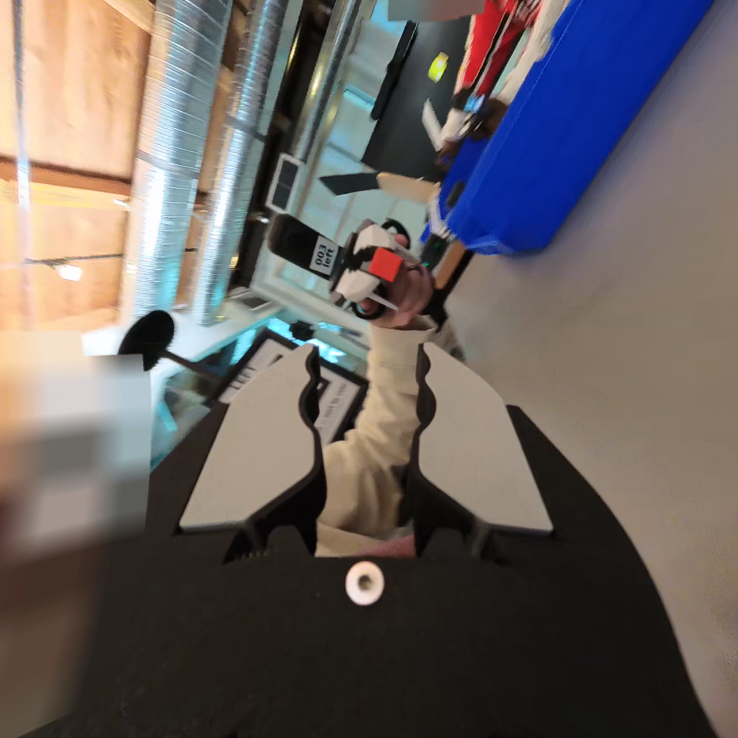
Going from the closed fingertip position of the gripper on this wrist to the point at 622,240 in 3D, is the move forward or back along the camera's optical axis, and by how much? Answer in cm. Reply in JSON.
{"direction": "forward", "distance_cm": 8.3}

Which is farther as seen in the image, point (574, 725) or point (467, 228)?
point (467, 228)

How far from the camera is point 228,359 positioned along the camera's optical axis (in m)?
4.452

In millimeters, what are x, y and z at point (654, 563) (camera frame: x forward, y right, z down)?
(115, 106, 72)

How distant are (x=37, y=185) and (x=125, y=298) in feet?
3.485

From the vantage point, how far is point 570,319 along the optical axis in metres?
0.240

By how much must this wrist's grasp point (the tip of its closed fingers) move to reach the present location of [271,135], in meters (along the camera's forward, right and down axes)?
(3.878, -1.265, -3.018)

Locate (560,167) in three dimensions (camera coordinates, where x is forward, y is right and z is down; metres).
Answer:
(0.318, 0.197, -0.207)

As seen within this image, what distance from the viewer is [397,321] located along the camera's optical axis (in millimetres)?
398

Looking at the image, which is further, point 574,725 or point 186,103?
point 186,103

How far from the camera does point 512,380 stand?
0.278 m

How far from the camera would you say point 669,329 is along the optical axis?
0.156 m

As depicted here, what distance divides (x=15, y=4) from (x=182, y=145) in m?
1.005

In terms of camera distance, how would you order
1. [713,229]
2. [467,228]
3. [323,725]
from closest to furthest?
[323,725]
[713,229]
[467,228]

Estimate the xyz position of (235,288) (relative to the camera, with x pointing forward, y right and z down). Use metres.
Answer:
(4.979, -2.142, -1.289)

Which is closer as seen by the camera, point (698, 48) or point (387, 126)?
point (698, 48)

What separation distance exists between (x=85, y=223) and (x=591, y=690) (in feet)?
12.585

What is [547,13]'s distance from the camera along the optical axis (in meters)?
0.789

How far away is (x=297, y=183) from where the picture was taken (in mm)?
4178

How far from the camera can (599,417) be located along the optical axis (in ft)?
0.558

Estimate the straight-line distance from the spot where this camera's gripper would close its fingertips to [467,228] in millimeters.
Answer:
470

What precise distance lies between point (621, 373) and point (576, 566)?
15.7cm

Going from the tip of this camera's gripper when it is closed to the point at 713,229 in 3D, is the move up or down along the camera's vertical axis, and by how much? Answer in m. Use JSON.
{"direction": "up", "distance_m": 0.063}

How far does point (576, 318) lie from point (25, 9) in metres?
3.318

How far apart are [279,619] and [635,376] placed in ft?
0.635

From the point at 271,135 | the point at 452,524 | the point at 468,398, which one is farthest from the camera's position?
the point at 271,135

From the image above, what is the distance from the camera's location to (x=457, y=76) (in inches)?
124.44
